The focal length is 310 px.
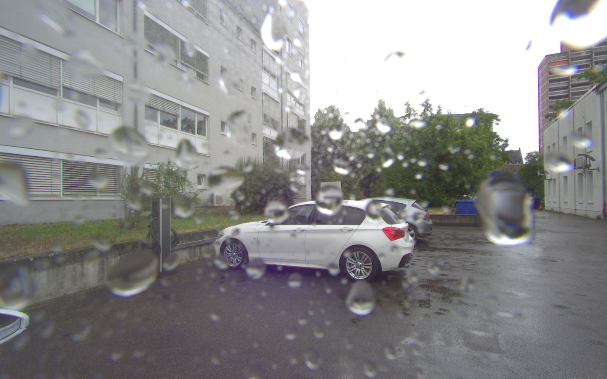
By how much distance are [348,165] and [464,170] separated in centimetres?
1974

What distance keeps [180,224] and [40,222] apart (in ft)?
10.5

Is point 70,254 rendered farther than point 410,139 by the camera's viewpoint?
No

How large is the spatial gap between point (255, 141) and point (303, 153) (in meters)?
8.82

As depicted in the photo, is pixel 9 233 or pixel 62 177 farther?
pixel 62 177

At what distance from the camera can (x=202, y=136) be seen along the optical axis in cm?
1627

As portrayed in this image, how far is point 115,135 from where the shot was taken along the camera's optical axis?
11.6 metres

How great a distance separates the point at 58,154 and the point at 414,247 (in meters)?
10.7

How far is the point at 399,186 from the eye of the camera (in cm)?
2321

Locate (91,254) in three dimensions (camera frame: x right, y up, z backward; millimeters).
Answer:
(-3465, -922, -5053)

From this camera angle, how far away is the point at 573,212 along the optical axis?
26266 millimetres

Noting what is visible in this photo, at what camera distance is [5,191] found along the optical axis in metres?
8.45

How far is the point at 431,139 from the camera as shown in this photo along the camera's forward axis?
73.2 feet

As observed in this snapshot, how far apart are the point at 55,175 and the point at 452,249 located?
40.6 ft

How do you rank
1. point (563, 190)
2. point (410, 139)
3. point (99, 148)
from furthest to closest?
point (563, 190), point (410, 139), point (99, 148)

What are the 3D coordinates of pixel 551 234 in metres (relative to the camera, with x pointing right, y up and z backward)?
(9.56, -1.47, -11.96)

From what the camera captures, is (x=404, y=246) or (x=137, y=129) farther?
(x=137, y=129)

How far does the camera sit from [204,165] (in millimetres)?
16137

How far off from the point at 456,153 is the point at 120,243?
21.4 meters

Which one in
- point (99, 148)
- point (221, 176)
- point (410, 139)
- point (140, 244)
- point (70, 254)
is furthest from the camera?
point (410, 139)

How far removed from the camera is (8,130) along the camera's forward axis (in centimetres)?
849

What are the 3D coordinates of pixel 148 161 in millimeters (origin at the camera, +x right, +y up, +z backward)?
(-6443, 1332, -12837)

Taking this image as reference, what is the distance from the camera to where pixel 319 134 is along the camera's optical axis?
1585 inches
